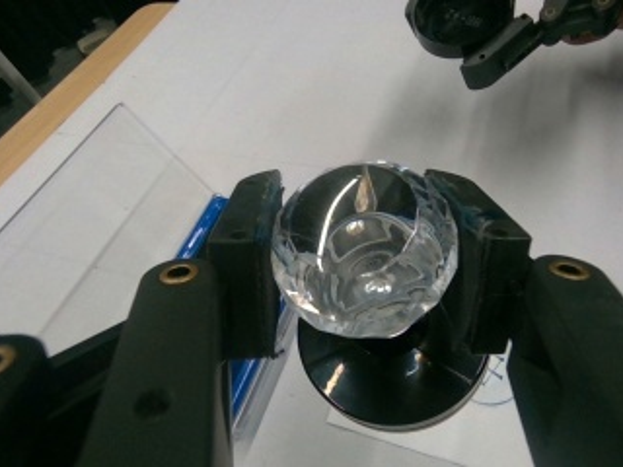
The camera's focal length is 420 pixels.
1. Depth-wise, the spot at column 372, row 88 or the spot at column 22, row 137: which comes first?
the spot at column 372, row 88
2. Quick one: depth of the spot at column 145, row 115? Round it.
about 41 centimetres
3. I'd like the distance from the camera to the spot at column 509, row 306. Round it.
about 8 centimetres
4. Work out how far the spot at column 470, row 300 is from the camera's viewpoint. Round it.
about 8 centimetres
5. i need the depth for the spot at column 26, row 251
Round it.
about 22 centimetres
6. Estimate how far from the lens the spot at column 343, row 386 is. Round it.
about 10 centimetres
